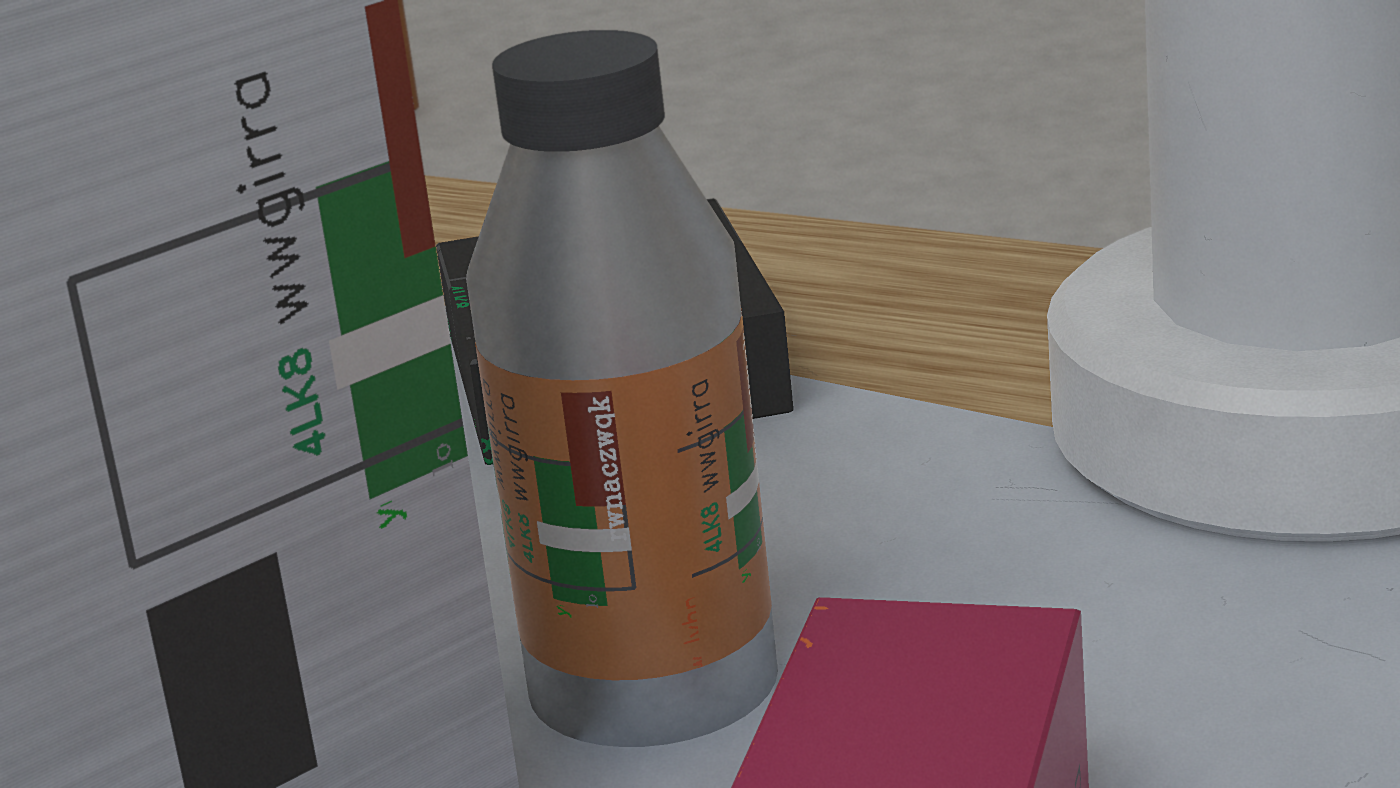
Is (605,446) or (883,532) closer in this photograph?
(605,446)

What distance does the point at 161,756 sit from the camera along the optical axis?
0.400 meters

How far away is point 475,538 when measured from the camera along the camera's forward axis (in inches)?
16.96

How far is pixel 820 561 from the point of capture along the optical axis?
0.550 meters

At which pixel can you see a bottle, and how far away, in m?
[618,406], 0.460 m

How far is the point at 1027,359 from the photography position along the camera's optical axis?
640 mm

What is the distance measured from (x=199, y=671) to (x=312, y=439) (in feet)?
0.132

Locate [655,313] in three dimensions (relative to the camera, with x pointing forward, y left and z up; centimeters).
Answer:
(45.5, 0.8, 1.4)

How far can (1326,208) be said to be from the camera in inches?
20.73

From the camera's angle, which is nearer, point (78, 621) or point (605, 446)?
point (78, 621)

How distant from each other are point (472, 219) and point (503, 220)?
12.39 inches

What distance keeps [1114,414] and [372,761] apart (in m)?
0.195

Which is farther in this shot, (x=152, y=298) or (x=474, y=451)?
(x=474, y=451)

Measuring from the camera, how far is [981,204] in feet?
11.077

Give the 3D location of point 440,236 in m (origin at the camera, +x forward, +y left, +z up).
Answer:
(0.763, 0.078, 0.047)

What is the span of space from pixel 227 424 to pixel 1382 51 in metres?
0.253

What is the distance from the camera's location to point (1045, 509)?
56.2cm

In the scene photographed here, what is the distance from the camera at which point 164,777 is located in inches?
15.79
